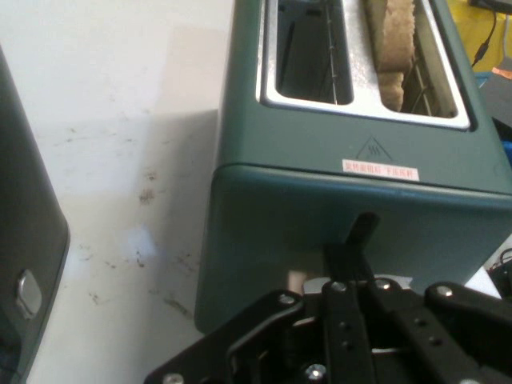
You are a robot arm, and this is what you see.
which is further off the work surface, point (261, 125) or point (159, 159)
point (261, 125)

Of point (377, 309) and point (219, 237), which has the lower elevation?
point (219, 237)

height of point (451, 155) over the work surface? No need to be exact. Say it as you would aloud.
sixteen centimetres

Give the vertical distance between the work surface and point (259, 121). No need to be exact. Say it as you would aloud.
sixteen centimetres

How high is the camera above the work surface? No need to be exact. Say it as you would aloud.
twenty-nine centimetres

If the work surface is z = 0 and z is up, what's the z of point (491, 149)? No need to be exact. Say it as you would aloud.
sixteen centimetres

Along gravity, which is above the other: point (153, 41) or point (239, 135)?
point (239, 135)

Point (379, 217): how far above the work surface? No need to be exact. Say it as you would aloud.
fourteen centimetres

